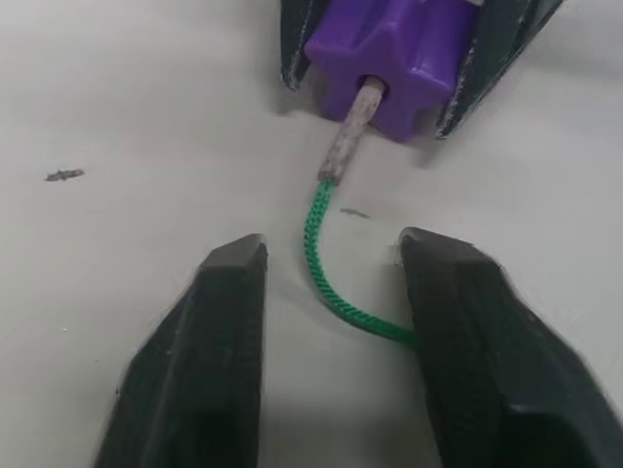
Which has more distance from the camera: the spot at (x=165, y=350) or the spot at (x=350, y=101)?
spot at (x=350, y=101)
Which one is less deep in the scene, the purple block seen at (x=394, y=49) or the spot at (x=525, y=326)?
spot at (x=525, y=326)
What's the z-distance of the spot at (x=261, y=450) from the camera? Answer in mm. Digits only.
84
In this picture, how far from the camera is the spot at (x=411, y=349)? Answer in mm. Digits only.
96
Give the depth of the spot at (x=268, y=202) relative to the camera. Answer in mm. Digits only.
108
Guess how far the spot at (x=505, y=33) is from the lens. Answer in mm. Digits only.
96
